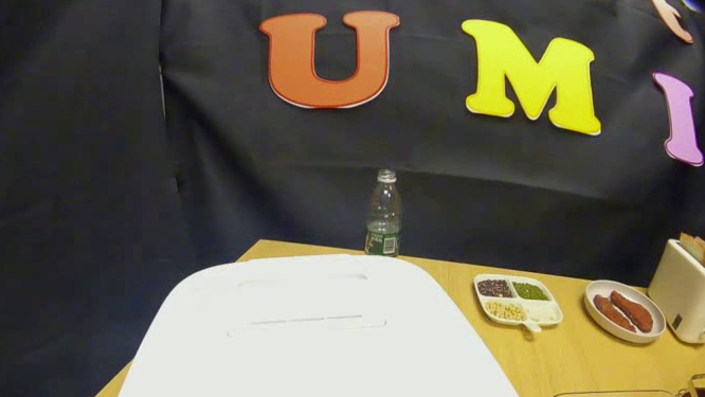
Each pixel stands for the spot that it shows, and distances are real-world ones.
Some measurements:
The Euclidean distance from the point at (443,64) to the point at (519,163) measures 0.300 m.
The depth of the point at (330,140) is 0.734 m.
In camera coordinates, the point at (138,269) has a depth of 0.665 m.
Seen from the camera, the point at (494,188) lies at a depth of 0.723 m.
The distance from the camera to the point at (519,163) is 0.705 m.
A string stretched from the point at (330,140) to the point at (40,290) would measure 0.743 m.
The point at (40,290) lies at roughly 0.458 m from the camera.
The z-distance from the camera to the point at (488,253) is 0.757 m.
